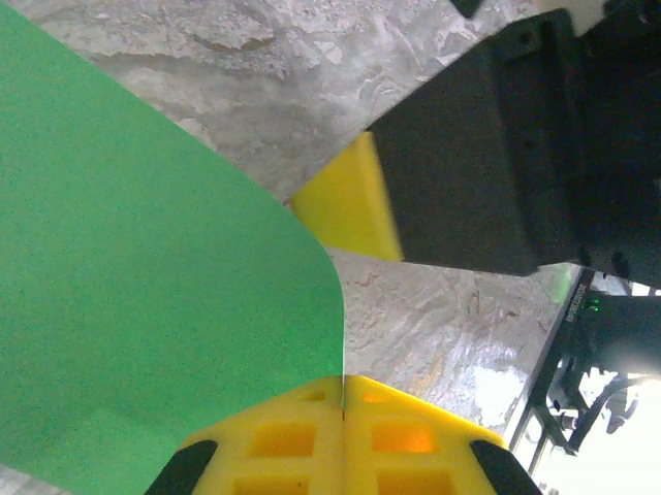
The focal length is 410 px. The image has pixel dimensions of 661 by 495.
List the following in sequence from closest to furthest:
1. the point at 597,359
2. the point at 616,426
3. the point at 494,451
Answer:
1. the point at 494,451
2. the point at 597,359
3. the point at 616,426

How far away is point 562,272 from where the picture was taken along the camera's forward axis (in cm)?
33.4

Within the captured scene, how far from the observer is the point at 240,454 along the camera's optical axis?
6.1cm

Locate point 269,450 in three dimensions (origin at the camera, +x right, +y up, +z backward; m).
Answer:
(-0.012, -0.036, -0.071)

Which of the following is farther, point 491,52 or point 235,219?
point 235,219

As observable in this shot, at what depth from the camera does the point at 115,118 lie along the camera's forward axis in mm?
140

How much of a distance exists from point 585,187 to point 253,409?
0.096 metres

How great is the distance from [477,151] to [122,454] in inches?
5.34

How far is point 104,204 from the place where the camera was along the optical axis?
0.133 m

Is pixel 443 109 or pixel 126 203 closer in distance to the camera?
pixel 443 109

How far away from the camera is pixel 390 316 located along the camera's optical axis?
214 mm

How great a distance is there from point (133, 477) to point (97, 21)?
0.514 feet

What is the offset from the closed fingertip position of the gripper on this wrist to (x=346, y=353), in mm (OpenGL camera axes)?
(4, -15, -101)

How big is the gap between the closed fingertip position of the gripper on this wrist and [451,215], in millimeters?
52

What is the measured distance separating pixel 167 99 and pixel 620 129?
0.148m

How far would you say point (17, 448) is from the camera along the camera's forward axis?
4.57 inches

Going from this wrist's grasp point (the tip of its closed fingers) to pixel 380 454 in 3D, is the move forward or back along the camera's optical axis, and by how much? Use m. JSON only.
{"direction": "back", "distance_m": 0.033}

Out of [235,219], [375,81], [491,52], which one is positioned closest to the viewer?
[491,52]

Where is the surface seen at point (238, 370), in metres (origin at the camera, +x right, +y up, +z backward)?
(-0.035, -0.044, -0.146)

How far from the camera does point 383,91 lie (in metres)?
0.229

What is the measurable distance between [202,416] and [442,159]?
11.4 cm

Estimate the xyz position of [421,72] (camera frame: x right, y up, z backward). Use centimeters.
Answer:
(5.4, 10.9, -25.1)

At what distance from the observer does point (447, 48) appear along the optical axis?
27.1cm

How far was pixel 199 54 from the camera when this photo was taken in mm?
166

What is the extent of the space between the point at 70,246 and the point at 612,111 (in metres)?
0.153

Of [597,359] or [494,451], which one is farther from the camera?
[597,359]

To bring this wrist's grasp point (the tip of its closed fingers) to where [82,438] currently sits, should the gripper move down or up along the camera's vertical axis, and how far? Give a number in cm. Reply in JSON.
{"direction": "down", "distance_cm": 2.2}
